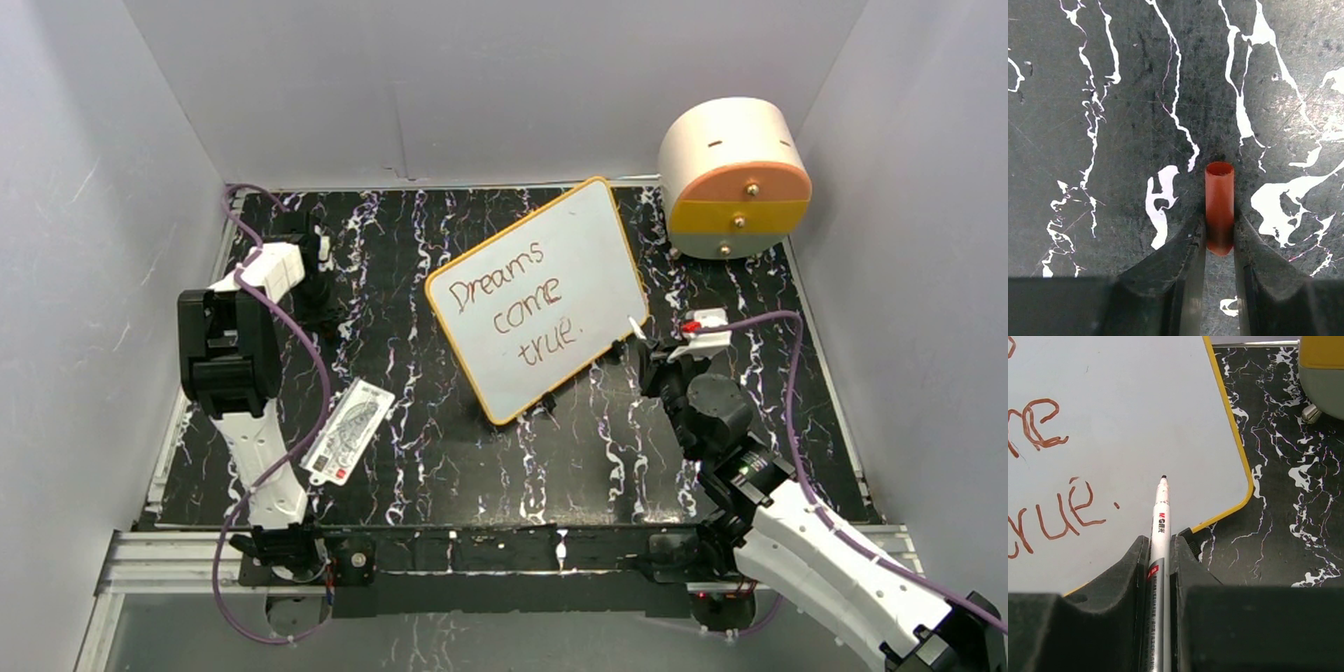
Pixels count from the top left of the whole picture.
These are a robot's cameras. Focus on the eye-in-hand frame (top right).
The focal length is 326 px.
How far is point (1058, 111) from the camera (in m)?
0.118
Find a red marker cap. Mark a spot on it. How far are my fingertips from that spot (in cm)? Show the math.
Where the fingertips would meet: at (1218, 220), depth ≈ 14.9 cm
Red marker cap: at (1219, 195), depth ≈ 12.4 cm
Forward = object depth − fingertip depth = 12.4 − 14.9 = -2.5 cm
Right of the fingertips ≈ 0.1 cm
Down from the fingertips ≈ -1.3 cm
Straight-line distance = √(forward² + right² + down²) = √((-2.5)² + 0.1² + (-1.3)²) = 2.8 cm
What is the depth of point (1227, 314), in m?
0.191
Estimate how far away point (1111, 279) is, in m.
0.034
